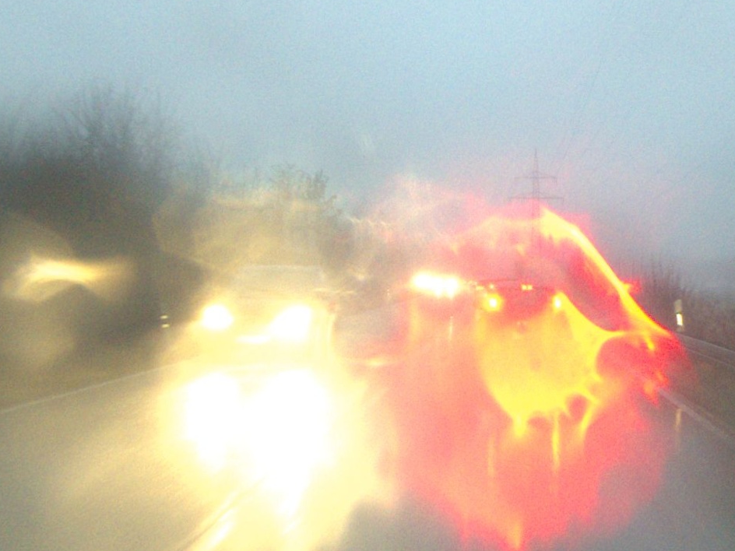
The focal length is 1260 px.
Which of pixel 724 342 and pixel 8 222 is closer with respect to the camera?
pixel 724 342

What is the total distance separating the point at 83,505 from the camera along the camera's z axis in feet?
29.1

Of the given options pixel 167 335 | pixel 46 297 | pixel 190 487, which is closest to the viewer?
pixel 190 487

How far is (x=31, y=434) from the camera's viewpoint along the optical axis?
40.0 ft

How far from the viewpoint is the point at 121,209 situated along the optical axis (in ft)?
122

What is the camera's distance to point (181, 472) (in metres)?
9.98

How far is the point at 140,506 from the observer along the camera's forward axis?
8664 mm

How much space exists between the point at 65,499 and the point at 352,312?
47.1ft

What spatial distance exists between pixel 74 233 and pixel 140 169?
308 inches

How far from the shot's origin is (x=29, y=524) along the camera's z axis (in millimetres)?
8058

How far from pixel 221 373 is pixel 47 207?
13.4 m

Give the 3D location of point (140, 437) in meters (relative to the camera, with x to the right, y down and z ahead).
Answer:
(-2.13, 1.47, 12.30)

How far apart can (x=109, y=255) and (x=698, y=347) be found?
18.2m

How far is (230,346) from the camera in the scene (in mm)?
23087

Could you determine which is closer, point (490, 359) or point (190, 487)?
point (190, 487)

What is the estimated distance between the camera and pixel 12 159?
29.7 m

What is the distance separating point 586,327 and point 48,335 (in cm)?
1356

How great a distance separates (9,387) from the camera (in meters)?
17.1

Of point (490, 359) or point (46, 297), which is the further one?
point (46, 297)

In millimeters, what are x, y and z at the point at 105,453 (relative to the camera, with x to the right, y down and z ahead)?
(-2238, 1463, 11250)

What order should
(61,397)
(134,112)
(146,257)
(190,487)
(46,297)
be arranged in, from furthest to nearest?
1. (134,112)
2. (146,257)
3. (46,297)
4. (61,397)
5. (190,487)

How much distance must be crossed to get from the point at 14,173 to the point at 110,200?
783 centimetres

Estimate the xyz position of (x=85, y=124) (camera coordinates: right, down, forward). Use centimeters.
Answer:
(-854, -441, 3993)
